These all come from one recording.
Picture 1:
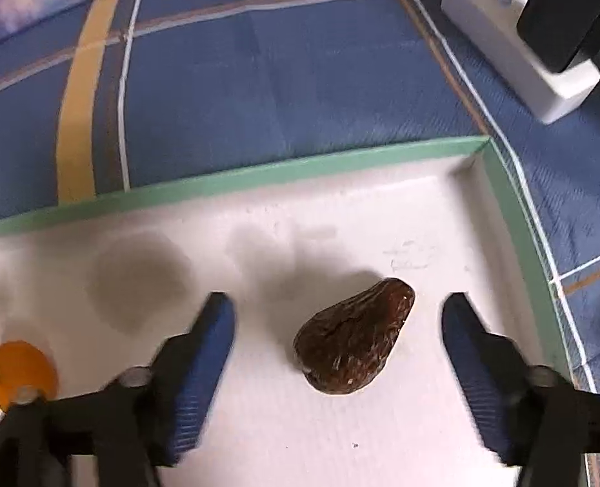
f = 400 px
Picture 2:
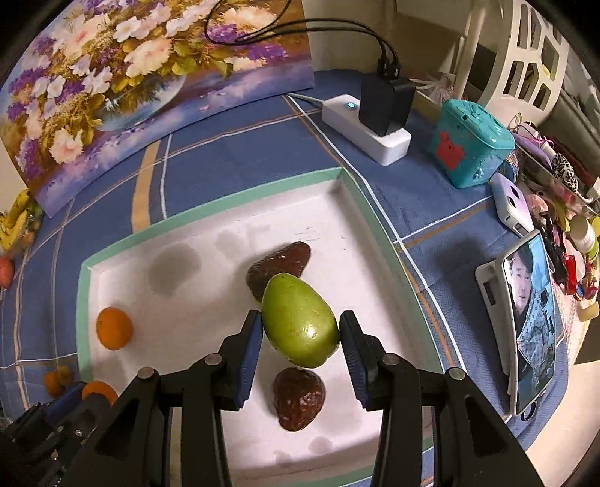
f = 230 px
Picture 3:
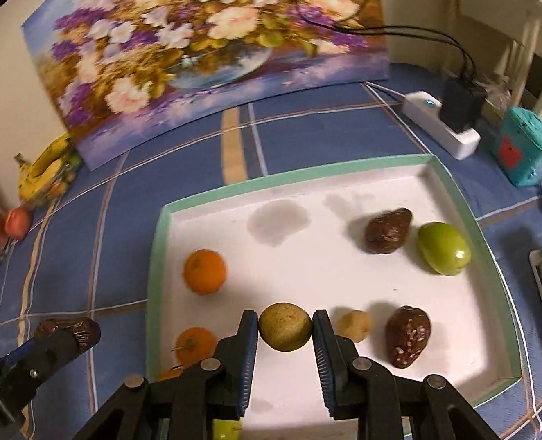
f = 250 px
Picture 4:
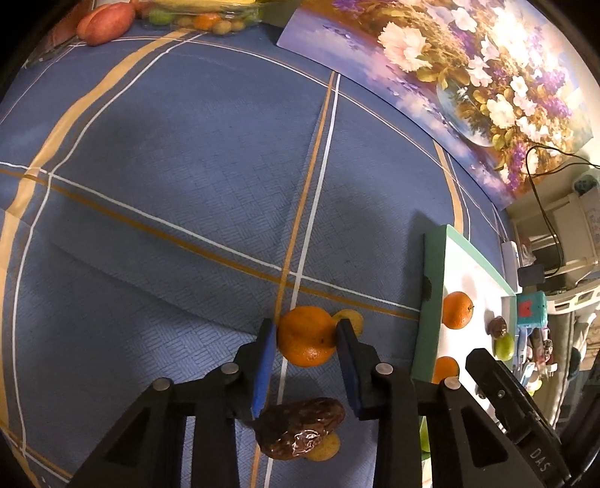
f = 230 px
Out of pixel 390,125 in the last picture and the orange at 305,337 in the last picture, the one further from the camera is pixel 390,125 in the last picture.
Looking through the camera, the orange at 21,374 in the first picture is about 13.8 centimeters away.
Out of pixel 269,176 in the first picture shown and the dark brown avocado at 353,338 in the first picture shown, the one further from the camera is pixel 269,176 in the first picture shown.
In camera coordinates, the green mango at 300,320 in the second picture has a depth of 10.3 centimeters.
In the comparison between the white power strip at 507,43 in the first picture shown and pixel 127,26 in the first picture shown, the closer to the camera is the white power strip at 507,43 in the first picture shown.
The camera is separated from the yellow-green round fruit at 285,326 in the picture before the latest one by 10.8 centimeters.
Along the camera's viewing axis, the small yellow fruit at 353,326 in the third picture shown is 15.3 centimeters out.
